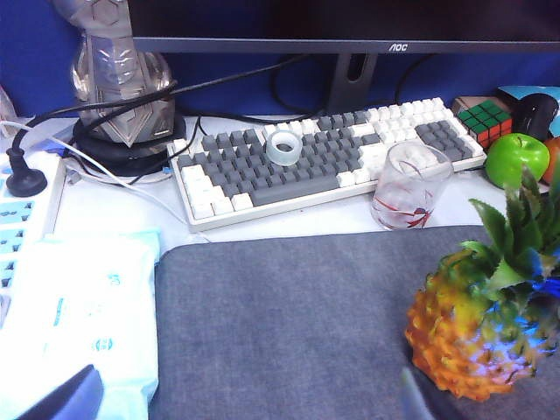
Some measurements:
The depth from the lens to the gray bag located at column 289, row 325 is 0.367 meters.
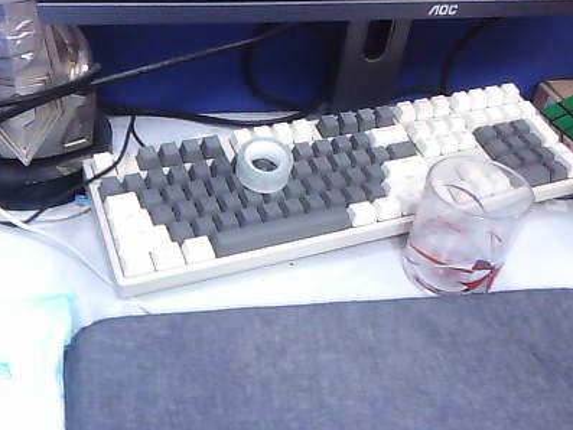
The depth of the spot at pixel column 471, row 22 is 0.695 meters.
